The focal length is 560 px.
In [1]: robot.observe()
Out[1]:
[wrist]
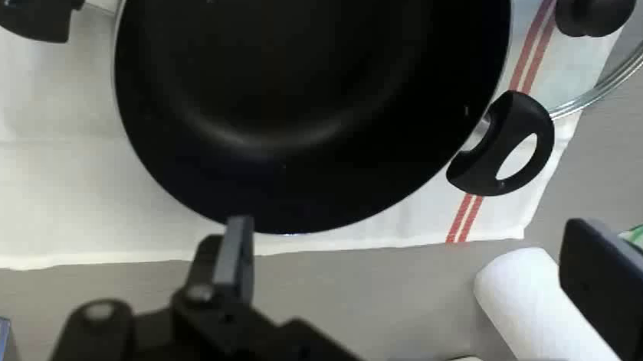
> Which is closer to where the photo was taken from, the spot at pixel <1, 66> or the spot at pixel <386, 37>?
The spot at pixel <1, 66>
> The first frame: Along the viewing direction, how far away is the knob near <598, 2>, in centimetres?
About 43.1 cm
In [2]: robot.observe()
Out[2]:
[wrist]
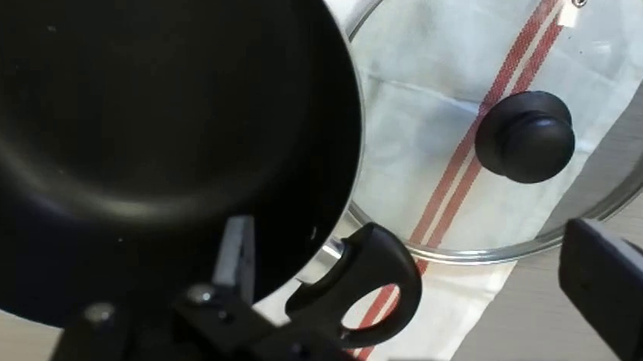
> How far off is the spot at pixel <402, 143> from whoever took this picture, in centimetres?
About 39.4 cm
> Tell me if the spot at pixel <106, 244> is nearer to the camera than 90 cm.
Yes
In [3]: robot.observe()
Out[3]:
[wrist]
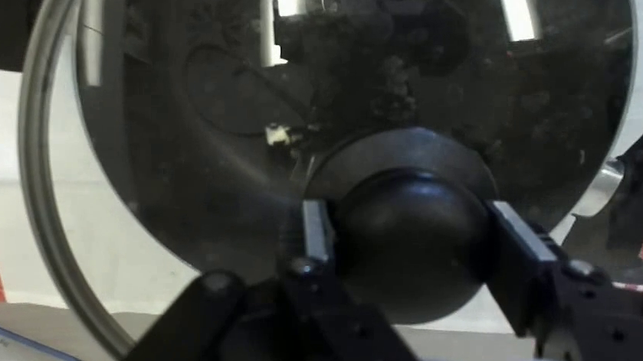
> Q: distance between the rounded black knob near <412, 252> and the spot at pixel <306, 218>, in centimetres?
About 3.0 cm
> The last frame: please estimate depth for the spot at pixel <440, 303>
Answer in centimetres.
About 15.8 cm
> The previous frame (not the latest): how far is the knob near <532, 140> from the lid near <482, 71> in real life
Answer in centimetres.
About 6.0 cm
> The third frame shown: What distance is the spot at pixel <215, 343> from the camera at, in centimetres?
About 10.1 cm
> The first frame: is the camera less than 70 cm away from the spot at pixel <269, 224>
Yes
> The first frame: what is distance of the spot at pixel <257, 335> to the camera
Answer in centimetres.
About 9.8 cm
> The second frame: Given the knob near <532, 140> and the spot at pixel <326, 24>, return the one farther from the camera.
The knob near <532, 140>
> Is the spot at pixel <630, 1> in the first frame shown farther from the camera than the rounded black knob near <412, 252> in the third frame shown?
Yes
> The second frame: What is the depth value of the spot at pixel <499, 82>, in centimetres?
About 37.6 cm
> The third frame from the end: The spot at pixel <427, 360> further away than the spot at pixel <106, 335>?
Yes
